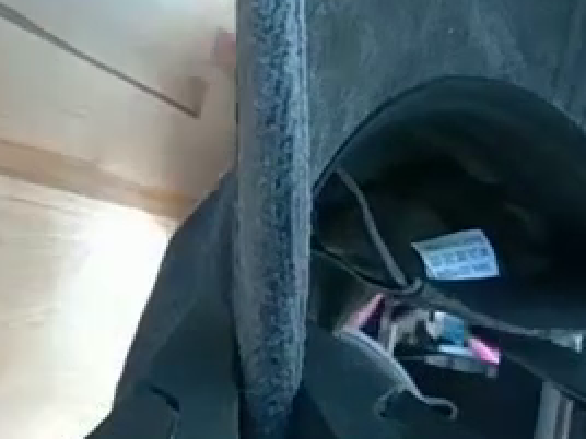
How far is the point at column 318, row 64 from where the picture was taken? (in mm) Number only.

146

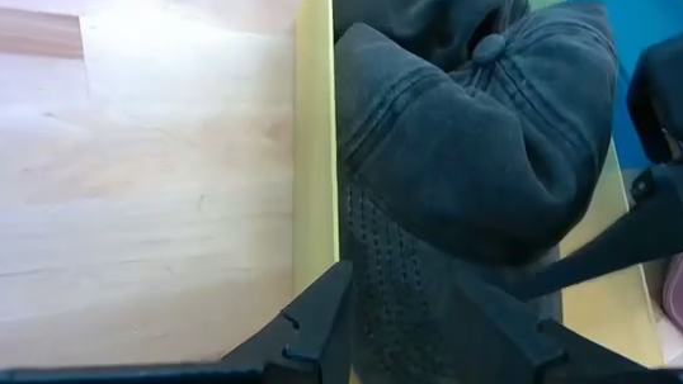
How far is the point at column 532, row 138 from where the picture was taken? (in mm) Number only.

170

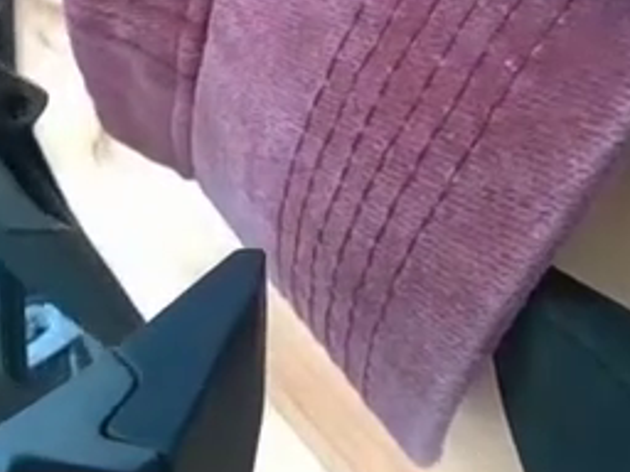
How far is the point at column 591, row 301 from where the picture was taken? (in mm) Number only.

89

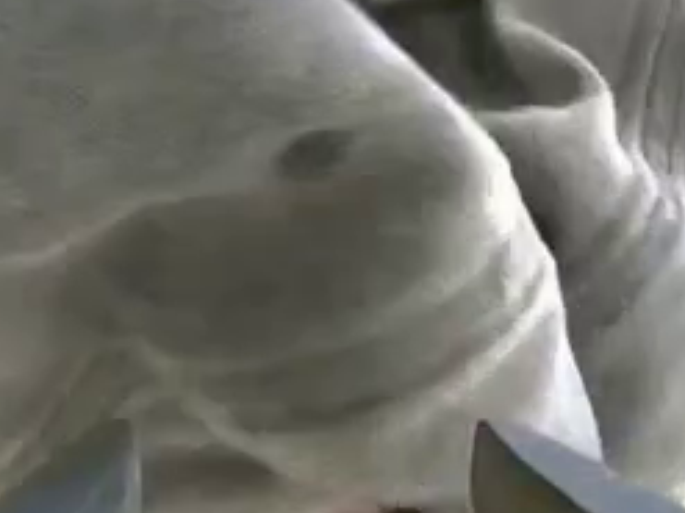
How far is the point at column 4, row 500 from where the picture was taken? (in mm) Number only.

78

